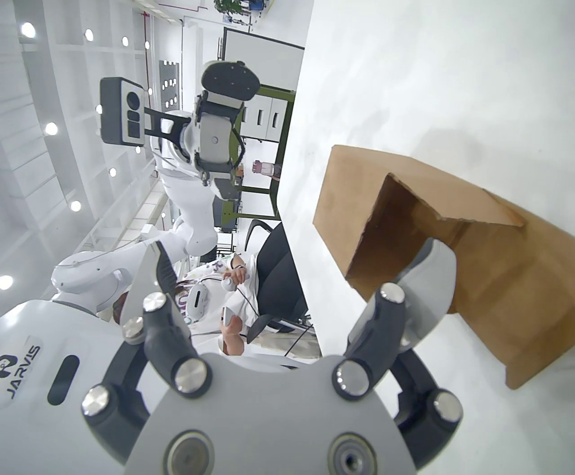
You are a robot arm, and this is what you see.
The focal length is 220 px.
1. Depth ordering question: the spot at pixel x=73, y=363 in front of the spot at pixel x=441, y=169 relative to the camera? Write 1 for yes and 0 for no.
0
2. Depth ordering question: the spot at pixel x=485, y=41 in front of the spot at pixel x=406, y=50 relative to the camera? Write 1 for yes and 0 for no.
1
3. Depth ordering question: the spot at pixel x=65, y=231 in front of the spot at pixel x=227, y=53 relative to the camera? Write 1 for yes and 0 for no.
0
